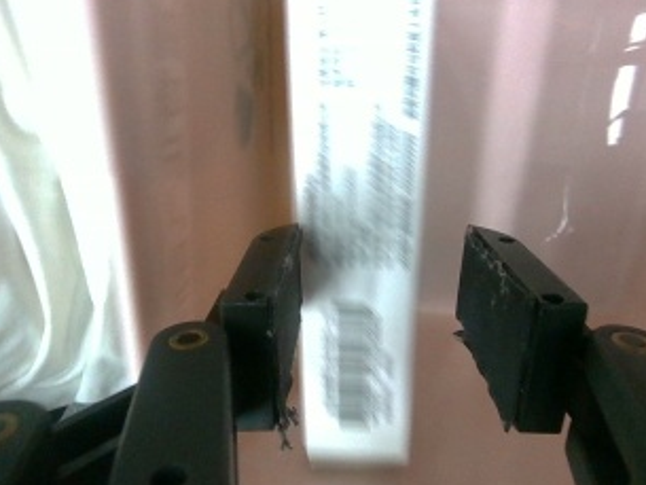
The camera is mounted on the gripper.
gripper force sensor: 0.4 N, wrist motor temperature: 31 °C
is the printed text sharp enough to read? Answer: no, it's too blurry
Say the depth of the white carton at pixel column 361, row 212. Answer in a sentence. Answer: The camera depth at the white carton at pixel column 361, row 212 is 4.2 inches.
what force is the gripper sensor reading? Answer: 0.4 N
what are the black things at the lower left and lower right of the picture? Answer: the gripper's fingers
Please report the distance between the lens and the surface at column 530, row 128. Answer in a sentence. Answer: In camera coordinates, the surface at column 530, row 128 has a depth of 6.9 inches.
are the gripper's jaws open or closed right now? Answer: open
